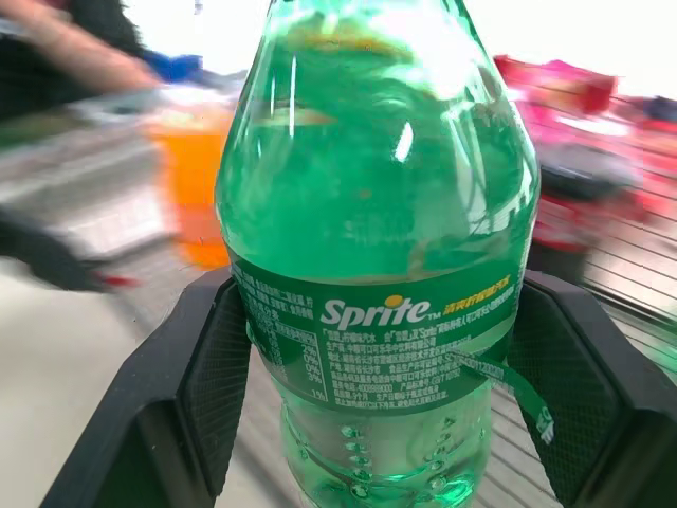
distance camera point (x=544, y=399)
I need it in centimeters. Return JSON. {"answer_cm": 7.3}
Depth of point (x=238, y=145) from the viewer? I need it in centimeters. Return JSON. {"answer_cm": 7.1}
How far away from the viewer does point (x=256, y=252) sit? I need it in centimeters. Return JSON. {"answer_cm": 6.5}
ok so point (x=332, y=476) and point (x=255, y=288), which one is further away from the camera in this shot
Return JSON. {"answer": "point (x=332, y=476)"}
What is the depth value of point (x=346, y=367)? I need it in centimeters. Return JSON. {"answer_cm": 6.8}
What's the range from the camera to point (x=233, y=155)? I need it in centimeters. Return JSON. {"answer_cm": 7.1}
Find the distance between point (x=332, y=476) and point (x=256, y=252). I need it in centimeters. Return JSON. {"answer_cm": 5.8}
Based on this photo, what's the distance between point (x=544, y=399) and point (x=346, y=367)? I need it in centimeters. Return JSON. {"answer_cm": 3.6}
